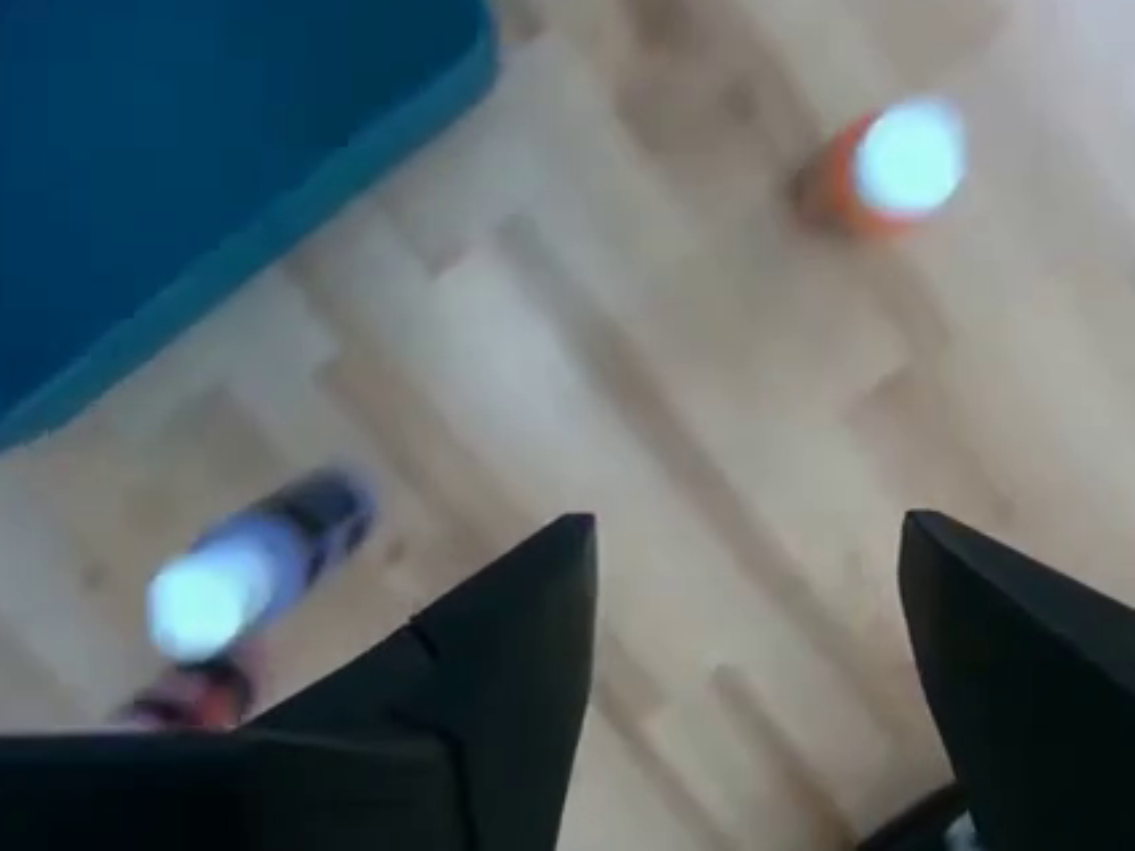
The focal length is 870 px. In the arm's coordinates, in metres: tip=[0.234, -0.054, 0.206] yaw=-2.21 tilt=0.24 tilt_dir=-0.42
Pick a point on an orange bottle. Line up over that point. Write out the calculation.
Orange bottle: pixel (884, 169)
Going straight down, the gripper lands at: (744, 384)
Error right in the picture ≈ 0.033 m
Error up in the picture ≈ 0.064 m
Picture right, in the arm's axes = (cos(yaw), sin(yaw)) = (cos(-2.21), sin(-2.21)) = (-0.597, -0.803)
Picture up, in the arm's axes = (-sin(yaw), cos(yaw)) = (0.803, -0.597)
Move = error right * picture right + error up * picture up = 0.033 * (-0.597, -0.803) + 0.064 * (0.803, -0.597) = (0.032, -0.065) m
Goal = tip + move = (0.234, -0.054) + (0.032, -0.065) = (0.266, -0.119) m
Distance to move = sqrt(0.032^2 + (-0.065)^2) = 0.072 m
Lined up before the move (within 0.02 m)? 0.072 >= 0.02, so no
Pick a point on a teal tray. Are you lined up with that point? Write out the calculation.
Teal tray: pixel (78, 148)
Going straight down, the gripper lands at: (744, 384)
Error right in the picture ≈ -0.242 m
Error up in the picture ≈ 0.086 m
Picture right, in the arm's axes = (cos(yaw), sin(yaw)) = (cos(-2.21), sin(-2.21)) = (-0.597, -0.803)
Picture up, in the arm's axes = (-sin(yaw), cos(yaw)) = (0.803, -0.597)
Move = error right * picture right + error up * picture up = -0.242 * (-0.597, -0.803) + 0.086 * (0.803, -0.597) = (0.214, 0.143) m
Goal = tip + move = (0.234, -0.054) + (0.214, 0.143) = (0.448, 0.089) m
Distance to move = sqrt(0.214^2 + 0.143^2) = 0.257 m
Lined up (within 0.02 m)? 0.257 >= 0.02, so no
